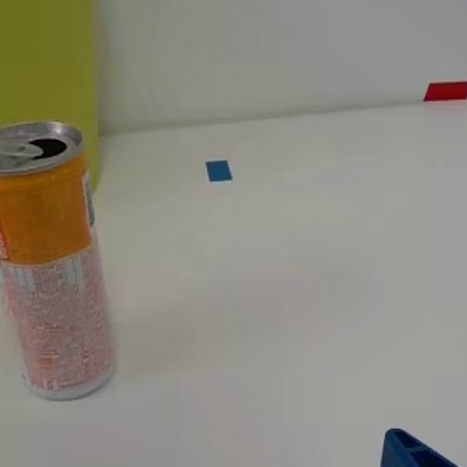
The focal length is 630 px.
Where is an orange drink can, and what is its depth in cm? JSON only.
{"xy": [34, 204], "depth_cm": 25.7}
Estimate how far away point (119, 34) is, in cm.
56.9
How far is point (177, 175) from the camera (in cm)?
53.4
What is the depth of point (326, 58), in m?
0.597
